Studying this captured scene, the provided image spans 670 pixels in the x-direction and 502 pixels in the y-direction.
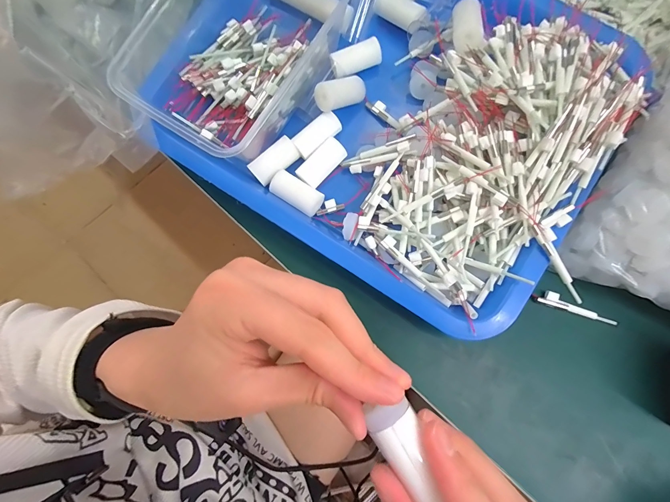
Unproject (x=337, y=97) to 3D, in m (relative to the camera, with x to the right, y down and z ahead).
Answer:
(0.002, -0.119, 0.250)

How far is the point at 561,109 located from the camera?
21.3 centimetres

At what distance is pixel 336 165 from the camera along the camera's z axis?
259 millimetres

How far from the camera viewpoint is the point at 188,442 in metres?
0.303

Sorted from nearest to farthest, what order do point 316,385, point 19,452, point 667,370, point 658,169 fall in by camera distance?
point 316,385, point 19,452, point 658,169, point 667,370

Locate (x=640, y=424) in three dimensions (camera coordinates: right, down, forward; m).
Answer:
(0.218, 0.124, 0.229)

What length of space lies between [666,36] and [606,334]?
258 mm

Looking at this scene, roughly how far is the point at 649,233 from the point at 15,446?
40.3 centimetres

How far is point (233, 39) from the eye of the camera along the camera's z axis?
271mm

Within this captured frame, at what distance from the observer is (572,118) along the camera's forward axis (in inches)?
8.37

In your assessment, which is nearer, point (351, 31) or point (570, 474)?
point (570, 474)

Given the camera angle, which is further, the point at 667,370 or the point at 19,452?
the point at 667,370

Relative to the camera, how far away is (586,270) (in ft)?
0.777

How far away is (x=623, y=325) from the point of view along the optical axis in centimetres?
24.0

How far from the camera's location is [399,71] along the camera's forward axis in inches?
10.77

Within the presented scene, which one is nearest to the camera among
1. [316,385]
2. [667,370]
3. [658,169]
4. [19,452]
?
[316,385]

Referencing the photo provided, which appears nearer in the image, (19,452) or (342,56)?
(19,452)

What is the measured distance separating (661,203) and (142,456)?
1.437 ft

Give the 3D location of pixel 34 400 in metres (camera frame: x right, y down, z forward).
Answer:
(-0.193, 0.096, 0.207)

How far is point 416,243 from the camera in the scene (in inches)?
9.47

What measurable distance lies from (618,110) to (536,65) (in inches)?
2.45

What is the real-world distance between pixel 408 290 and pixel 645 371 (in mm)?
184

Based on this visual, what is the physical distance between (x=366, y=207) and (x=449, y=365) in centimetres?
13.7
